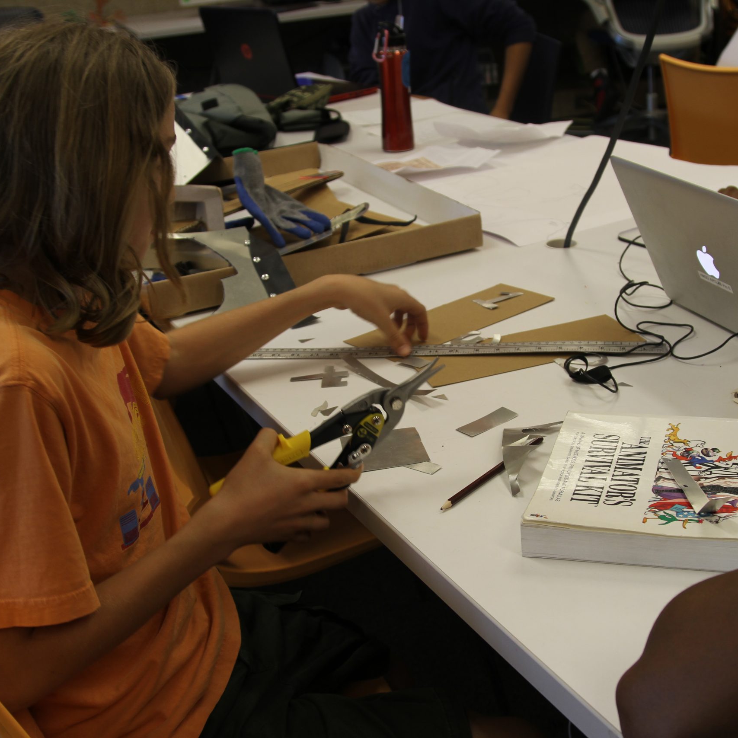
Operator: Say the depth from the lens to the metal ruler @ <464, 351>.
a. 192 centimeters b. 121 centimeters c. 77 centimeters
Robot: b.
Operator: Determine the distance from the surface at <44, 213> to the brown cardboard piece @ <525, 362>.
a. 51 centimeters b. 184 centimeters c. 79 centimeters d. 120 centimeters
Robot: a.
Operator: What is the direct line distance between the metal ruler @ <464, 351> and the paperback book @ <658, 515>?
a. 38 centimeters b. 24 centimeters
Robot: a.
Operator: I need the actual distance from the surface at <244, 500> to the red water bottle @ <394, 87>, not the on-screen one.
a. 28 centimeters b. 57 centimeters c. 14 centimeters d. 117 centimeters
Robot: d.
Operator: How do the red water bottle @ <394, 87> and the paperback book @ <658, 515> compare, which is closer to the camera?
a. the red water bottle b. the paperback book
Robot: b.
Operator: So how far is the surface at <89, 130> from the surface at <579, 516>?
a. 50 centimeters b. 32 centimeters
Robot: a.
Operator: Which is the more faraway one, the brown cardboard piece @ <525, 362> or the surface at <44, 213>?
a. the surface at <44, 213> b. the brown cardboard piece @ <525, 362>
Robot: b.
